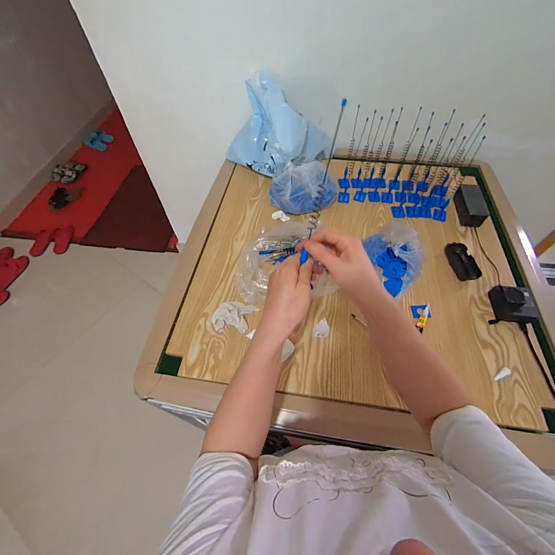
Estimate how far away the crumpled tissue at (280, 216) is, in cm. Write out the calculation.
Opposite edges: (272, 213), (289, 219)
Physical size ≈ 5.4 cm
Size in the image = √((289 − 272)² + (219 − 213)²) = 18 px
Focal length ≈ 280 px
Depth = focal length × physical size ÷ size in the image = 280 × 5.4 ÷ 18 = 84.0 cm
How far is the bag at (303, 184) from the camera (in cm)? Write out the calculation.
Opposite edges: (269, 191), (338, 191)
Physical size ≈ 20.1 cm
Size in the image = 338 − 269 = 69 px
Depth = focal length × physical size ÷ size in the image = 280 × 20.1 ÷ 69 = 81.6 cm
